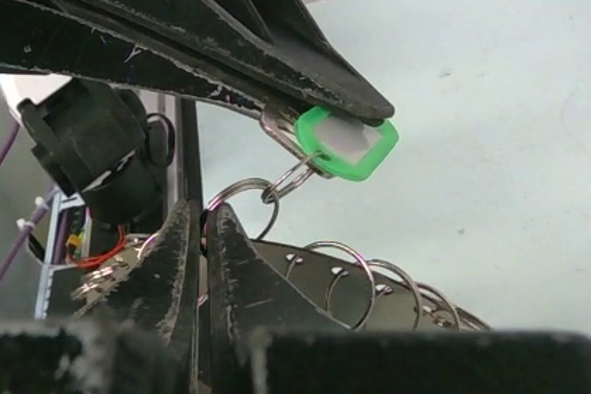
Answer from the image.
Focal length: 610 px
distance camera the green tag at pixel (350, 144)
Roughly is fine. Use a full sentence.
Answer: The green tag at pixel (350, 144) lies at roughly 16 centimeters from the camera.
